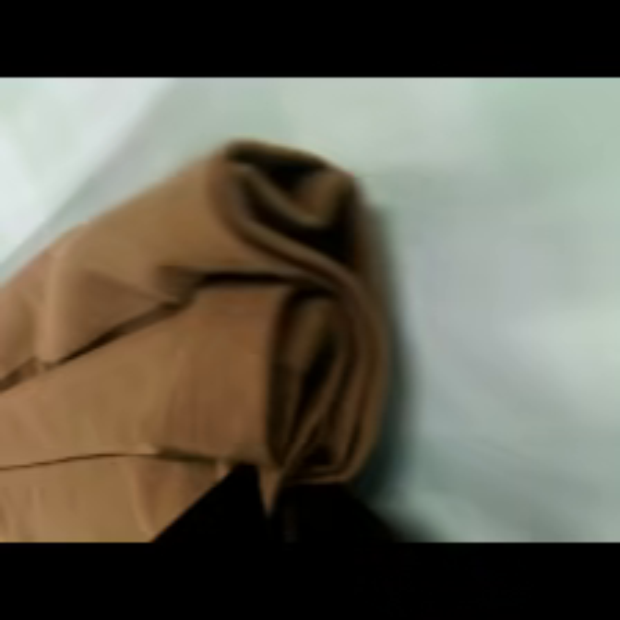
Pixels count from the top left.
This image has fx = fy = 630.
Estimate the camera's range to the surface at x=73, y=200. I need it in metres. Estimated at 0.205 m.
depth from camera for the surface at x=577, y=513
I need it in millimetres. The camera is 122 mm from the surface at x=577, y=513.
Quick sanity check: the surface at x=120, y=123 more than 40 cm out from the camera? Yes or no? no
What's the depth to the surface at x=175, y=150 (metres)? Looks like 0.162 m.
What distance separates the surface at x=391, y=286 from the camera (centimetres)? It's roughly 13.2 cm from the lens.
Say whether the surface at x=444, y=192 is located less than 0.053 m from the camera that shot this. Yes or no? no
